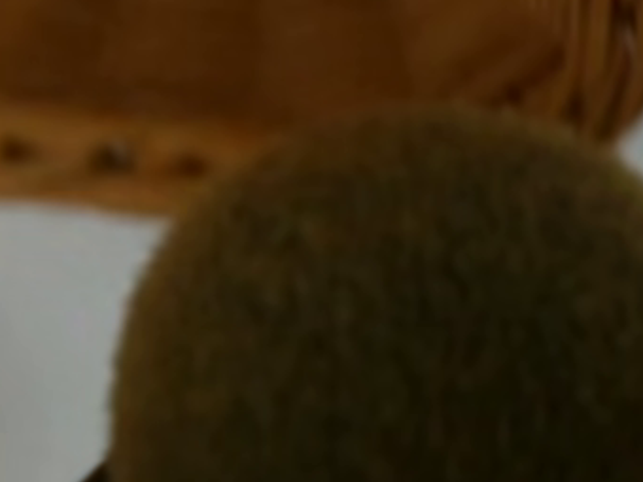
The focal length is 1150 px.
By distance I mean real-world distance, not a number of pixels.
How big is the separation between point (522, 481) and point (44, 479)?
1.72 inches

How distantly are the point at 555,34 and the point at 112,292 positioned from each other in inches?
4.24

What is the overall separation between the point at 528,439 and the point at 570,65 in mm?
110

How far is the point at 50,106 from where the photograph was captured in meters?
0.185

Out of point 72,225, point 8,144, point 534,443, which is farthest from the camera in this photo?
point 72,225

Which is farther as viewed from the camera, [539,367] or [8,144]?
[8,144]

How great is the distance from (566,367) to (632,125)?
0.105m

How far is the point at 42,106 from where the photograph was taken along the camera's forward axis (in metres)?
0.186

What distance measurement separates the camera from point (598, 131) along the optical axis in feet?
0.582

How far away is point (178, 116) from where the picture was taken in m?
0.183

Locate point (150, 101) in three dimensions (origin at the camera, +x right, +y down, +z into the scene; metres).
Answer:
(-0.027, -0.022, 0.187)

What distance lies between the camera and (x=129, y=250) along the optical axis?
0.781ft

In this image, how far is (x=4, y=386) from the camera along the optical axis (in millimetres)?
248

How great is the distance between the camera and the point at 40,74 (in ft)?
0.629

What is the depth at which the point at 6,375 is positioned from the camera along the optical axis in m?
0.247

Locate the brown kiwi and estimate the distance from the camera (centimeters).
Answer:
(458, 371), 8.2 centimeters

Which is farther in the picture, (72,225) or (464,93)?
(72,225)

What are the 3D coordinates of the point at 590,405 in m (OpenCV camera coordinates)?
(0.019, 0.012, 0.081)
